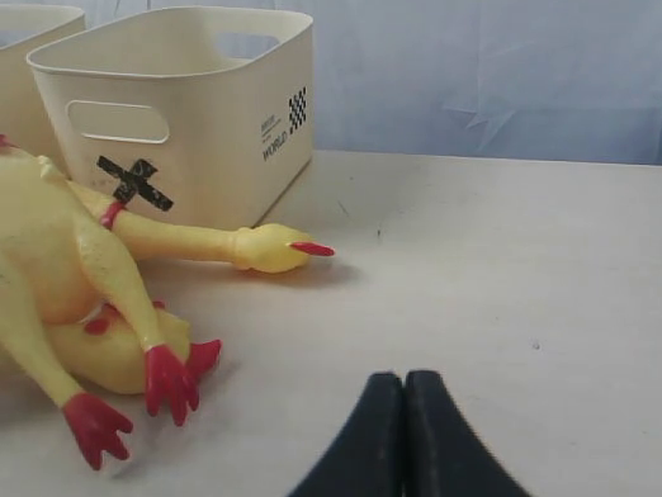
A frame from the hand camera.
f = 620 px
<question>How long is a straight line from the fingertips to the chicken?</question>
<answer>It's 0.313 m.</answer>
